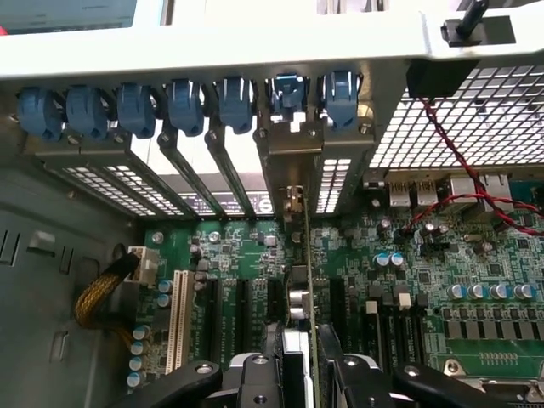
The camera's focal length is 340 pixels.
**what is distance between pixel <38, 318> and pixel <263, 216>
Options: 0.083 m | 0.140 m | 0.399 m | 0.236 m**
0.140 m

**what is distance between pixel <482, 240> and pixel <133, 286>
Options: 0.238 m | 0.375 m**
0.238 m

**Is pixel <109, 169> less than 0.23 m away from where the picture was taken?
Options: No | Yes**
Yes

